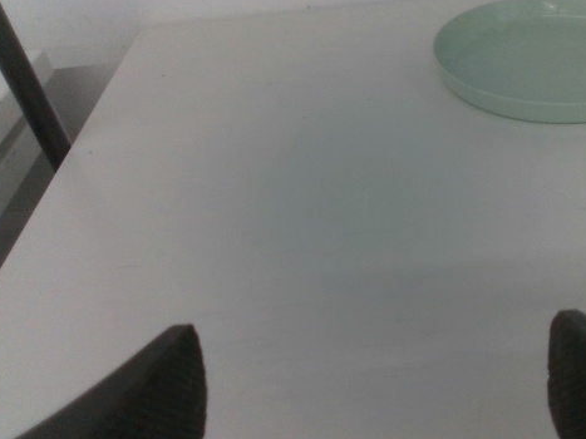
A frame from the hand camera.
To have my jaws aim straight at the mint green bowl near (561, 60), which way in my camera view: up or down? up
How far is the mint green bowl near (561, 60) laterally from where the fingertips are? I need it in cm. 15.3 to the right
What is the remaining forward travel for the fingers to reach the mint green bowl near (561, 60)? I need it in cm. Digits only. 35.8
